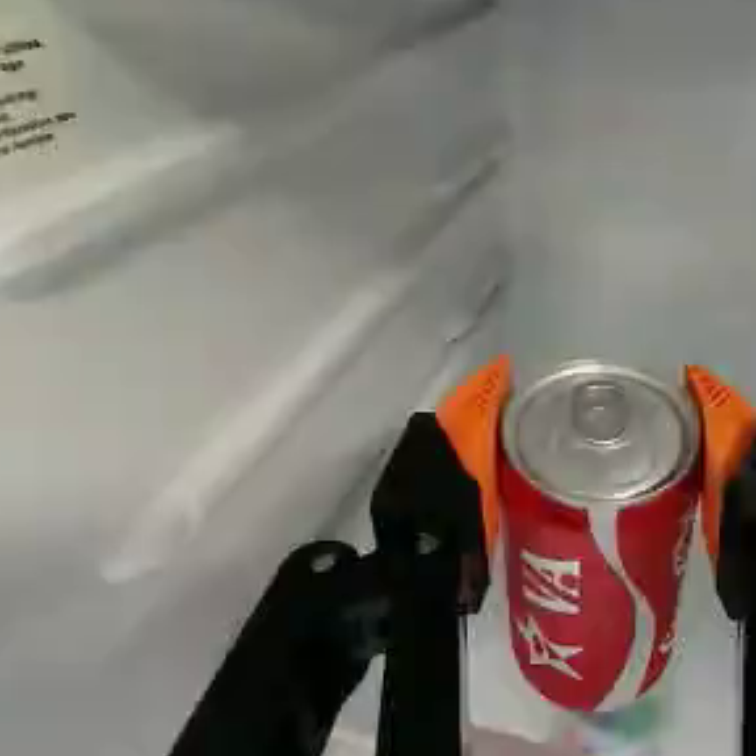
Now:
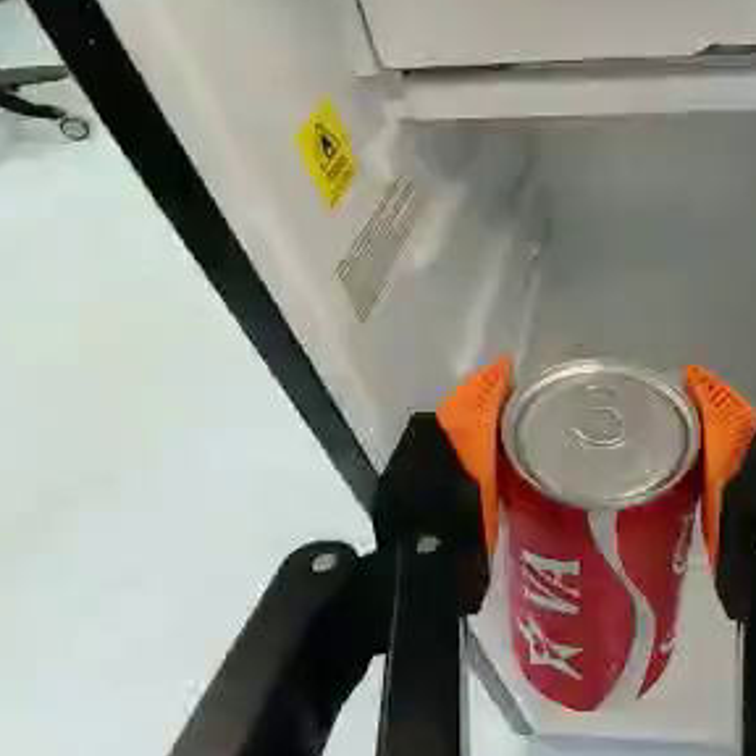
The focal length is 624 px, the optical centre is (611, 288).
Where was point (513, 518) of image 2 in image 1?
moved
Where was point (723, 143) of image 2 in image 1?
out of view
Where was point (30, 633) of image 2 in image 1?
out of view
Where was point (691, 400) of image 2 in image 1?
moved
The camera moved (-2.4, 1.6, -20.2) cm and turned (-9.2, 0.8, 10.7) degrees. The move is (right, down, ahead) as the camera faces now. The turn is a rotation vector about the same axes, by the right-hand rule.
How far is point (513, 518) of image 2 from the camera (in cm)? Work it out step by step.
Same point in image 1: it moved, so can't triangulate
Depth by eye ≈ 16.8 cm
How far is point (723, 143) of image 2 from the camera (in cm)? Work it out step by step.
Same point in image 1: out of view, so can't triangulate
Depth by eye ≈ 56.2 cm
